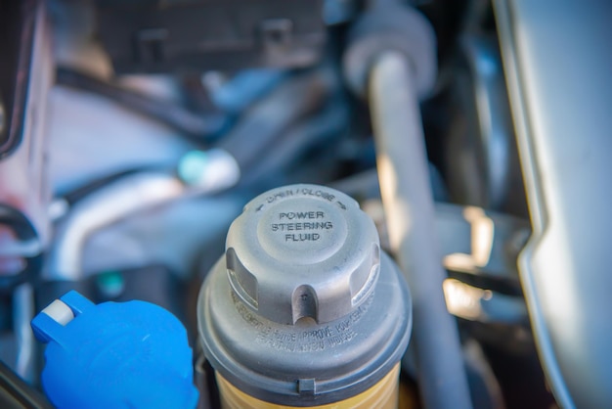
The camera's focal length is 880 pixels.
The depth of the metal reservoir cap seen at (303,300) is 29.0 cm.
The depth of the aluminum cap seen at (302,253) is 29.3 cm.
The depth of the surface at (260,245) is 29.6 cm.
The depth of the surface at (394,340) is 31.2 cm.
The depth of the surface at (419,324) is 37.4 cm.
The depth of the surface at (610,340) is 34.8 cm.
